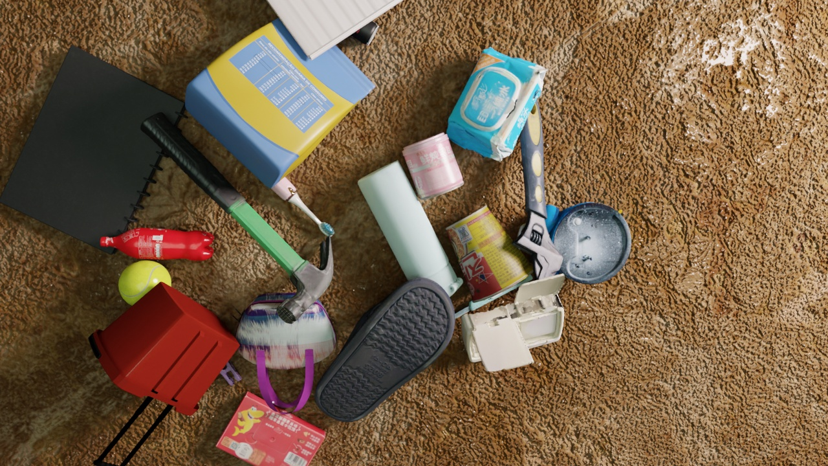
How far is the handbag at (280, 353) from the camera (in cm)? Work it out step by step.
Opposite edges: (287, 293), (288, 410)
Actual size ≈ 16.6 cm
Size in pixels = √((288 − 287)² + (410 − 293)²) = 117 px
Focal length ≈ 590 px
Depth = focal length × actual size ÷ size in pixels = 590 × 16.6 ÷ 117 = 83.7 cm
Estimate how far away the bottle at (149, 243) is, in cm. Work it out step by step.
Opposite edges: (99, 243), (212, 248)
Actual size ≈ 15.3 cm
Size in pixels = √((212 − 99)² + (248 − 243)²) = 113 px
Depth = focal length × actual size ÷ size in pixels = 590 × 15.3 ÷ 113 = 79.9 cm
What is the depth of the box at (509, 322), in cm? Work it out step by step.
Opposite edges: (462, 334), (564, 280)
Actual size ≈ 15.7 cm
Size in pixels = √((564 − 462)² + (334 − 280)²) = 115 px
Depth = focal length × actual size ÷ size in pixels = 590 × 15.7 ÷ 115 = 80.5 cm
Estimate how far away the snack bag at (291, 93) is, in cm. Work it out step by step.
Opposite edges: (337, 47), (233, 155)
Actual size ≈ 19.7 cm
Size in pixels = √((337 − 233)² + (155 − 47)²) = 150 px
Depth = focal length × actual size ÷ size in pixels = 590 × 19.7 ÷ 150 = 77.5 cm
